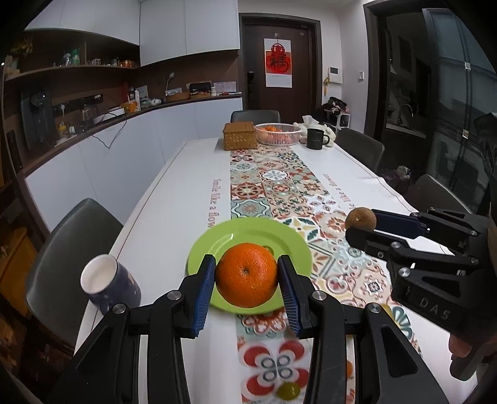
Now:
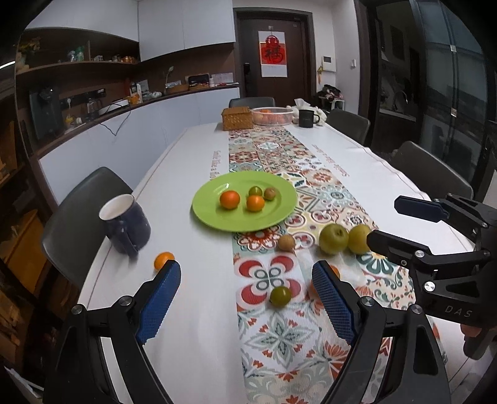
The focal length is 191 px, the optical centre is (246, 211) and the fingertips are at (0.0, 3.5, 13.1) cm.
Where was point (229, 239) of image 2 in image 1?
[232, 318]
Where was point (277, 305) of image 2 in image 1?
[284, 399]
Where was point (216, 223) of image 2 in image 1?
[217, 299]
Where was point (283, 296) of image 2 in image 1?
[292, 394]
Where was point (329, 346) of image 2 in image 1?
out of view
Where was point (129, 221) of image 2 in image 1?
[115, 290]
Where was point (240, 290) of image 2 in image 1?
[246, 380]
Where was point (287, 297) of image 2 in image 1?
[295, 394]
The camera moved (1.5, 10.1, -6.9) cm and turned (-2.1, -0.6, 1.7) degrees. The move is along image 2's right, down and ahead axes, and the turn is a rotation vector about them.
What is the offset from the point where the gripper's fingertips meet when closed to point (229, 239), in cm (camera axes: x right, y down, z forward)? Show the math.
Match in image 1: (232, 318)
Lens distortion: too large to triangulate
Estimated depth ~ 33.1 cm
Right of the camera = (x - centre x) * depth / focal length = (229 - 246) * 33.1 / 191 = -2.9 cm
Down from the camera = (y - centre y) * depth / focal length = (239 - 211) * 33.1 / 191 = 4.9 cm
Offset = (right, down, depth) - fingertips = (-2.9, 4.9, 33.1) - (0.0, 3.5, 13.1) = (-2.9, 1.4, 20.0) cm
If I closed now, would that point be between the fingertips? no
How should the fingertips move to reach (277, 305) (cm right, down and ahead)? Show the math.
Match in image 1: (284, 399)
Lens distortion: too large to triangulate
Estimated depth ~ 21.6 cm
Right of the camera ~ 3.9 cm
Down from the camera ~ 11.8 cm
Offset = (right, down, depth) - fingertips = (3.9, 11.8, 21.6) - (0.0, 3.5, 13.1) = (3.9, 8.3, 8.5) cm
If I closed now, would that point be between the fingertips? no
